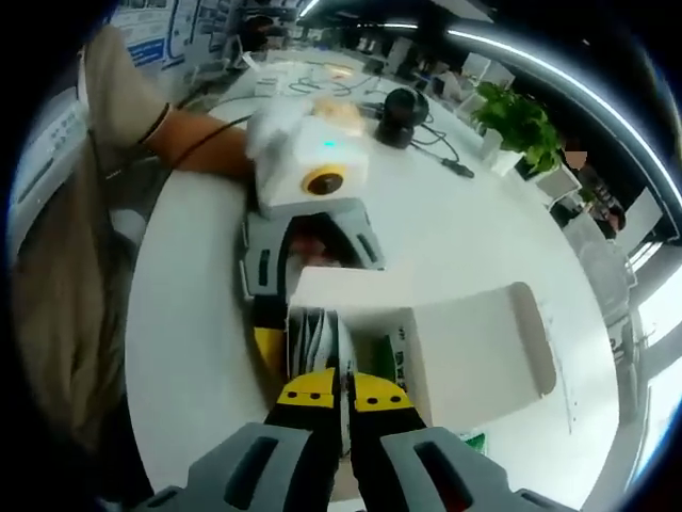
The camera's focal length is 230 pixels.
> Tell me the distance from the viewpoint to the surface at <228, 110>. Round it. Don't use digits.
thirty-seven centimetres
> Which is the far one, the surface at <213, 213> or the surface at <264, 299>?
the surface at <213, 213>
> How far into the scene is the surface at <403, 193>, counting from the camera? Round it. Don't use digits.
thirty-four centimetres
